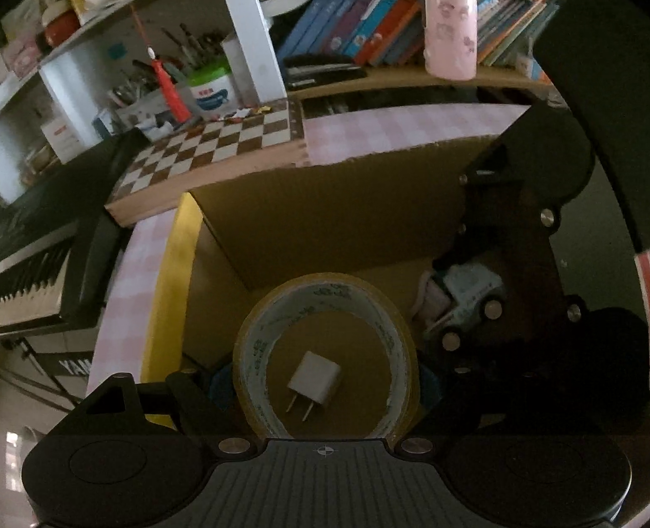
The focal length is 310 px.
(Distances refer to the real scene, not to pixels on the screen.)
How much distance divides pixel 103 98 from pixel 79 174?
0.232 metres

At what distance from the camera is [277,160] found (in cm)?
34.4

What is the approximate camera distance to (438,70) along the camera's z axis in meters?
0.402

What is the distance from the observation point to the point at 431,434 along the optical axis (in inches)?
2.40

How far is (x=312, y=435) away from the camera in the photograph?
0.630 feet

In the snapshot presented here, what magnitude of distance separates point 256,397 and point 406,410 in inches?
2.38

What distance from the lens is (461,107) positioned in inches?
16.44

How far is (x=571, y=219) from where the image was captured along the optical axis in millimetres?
87

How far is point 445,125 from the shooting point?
1.273ft

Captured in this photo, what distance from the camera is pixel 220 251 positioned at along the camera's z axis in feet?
0.699

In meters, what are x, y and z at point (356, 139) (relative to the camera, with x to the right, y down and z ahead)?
(0.042, -0.166, 0.391)

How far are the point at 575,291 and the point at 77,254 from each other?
1.649 feet

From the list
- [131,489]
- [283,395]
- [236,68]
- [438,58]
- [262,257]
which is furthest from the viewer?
[236,68]

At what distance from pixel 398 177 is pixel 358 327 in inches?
4.58

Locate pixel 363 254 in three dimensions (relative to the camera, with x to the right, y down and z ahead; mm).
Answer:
(30, -8, 246)

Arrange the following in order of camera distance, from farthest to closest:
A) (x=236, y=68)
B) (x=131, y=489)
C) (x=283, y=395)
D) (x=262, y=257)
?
(x=236, y=68), (x=262, y=257), (x=283, y=395), (x=131, y=489)

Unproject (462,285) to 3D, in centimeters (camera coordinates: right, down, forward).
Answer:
(7.8, 1.2, 16.5)

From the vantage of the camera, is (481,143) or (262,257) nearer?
(481,143)

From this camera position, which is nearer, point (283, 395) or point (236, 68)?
point (283, 395)

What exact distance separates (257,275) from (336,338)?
8.2 centimetres

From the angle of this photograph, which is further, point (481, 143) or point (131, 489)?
point (481, 143)

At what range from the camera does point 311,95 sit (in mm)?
445

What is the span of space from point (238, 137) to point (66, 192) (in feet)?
1.235
